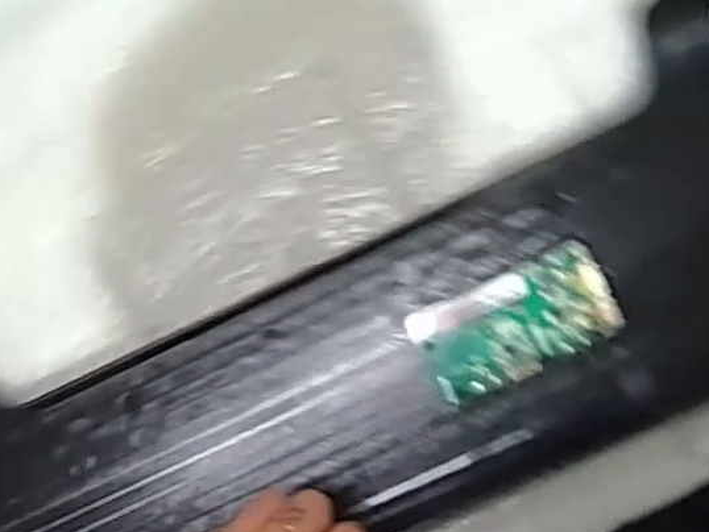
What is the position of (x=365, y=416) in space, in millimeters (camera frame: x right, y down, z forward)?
(6, 78, 413)

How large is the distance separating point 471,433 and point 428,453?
0.078 feet

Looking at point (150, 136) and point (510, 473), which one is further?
point (150, 136)

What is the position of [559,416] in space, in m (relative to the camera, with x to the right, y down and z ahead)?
(0.101, 0.075, 0.395)

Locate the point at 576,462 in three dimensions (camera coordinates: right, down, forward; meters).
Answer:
(0.111, 0.098, 0.395)

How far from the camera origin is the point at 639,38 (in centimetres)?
41.0

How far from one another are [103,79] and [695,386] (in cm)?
34.8

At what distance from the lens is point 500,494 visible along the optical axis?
39.9cm

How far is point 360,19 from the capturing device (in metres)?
0.44

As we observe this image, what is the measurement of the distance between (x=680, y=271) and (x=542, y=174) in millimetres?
83

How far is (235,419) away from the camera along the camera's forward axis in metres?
0.42

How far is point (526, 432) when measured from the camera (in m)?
0.40

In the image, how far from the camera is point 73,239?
0.45 metres

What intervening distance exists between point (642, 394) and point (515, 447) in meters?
0.07

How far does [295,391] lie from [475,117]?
0.17 meters

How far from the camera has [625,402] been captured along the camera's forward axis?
1.293 ft

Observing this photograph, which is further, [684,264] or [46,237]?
[46,237]

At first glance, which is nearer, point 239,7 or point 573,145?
point 573,145

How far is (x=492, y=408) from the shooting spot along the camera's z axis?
0.40 m

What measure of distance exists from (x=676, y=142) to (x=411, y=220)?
13.5 centimetres

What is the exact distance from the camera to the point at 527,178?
41.5 centimetres
